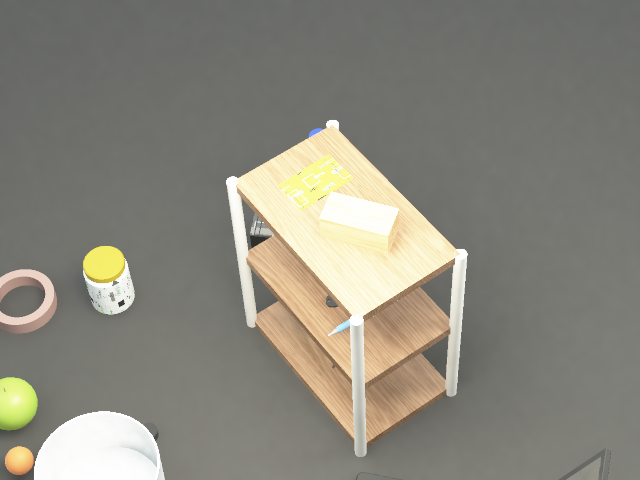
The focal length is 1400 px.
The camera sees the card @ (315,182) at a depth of 1.85m.
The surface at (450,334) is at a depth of 1.91m.
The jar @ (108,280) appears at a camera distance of 2.07m.
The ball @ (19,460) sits 1.96m from the camera.
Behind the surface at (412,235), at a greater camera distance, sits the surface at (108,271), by 0.29m.
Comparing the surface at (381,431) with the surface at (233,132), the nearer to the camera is the surface at (381,431).
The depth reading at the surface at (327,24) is 2.50m.
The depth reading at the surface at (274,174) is 1.86m.
